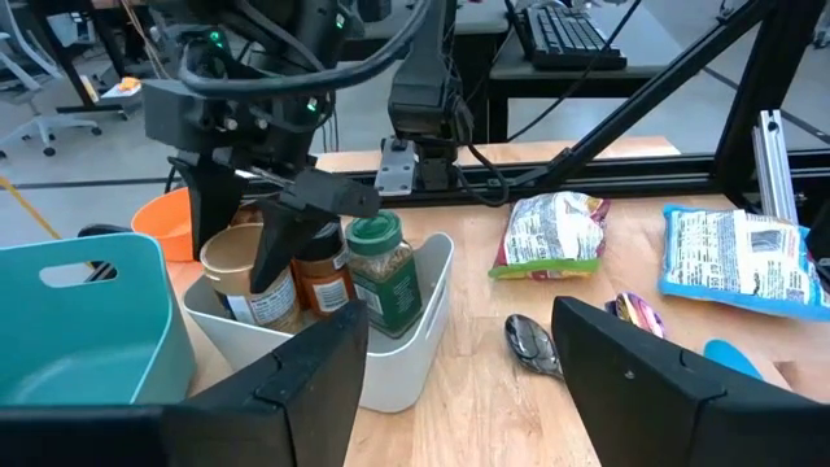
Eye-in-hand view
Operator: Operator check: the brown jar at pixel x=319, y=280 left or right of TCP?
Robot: Hmm, left.
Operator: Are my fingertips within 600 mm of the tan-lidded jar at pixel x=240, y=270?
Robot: Yes
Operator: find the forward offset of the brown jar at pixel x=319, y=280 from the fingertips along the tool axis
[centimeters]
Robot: Around 22.1 cm forward.
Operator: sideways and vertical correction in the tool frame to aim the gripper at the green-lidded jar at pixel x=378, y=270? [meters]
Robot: The gripper should go 0.042 m left and 0.080 m down.
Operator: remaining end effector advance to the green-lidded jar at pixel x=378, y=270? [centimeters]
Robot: About 20.4 cm.
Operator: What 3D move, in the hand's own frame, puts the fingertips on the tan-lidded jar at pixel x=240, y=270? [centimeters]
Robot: The hand-frame displacement from the fingertips to the tan-lidded jar at pixel x=240, y=270 is 13.5 cm left, 6.6 cm down and 17.2 cm forward.
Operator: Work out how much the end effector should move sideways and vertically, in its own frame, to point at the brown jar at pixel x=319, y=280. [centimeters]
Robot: Aligning the claw with the brown jar at pixel x=319, y=280 in the end effector's frame takes 9.3 cm left and 9.8 cm down.
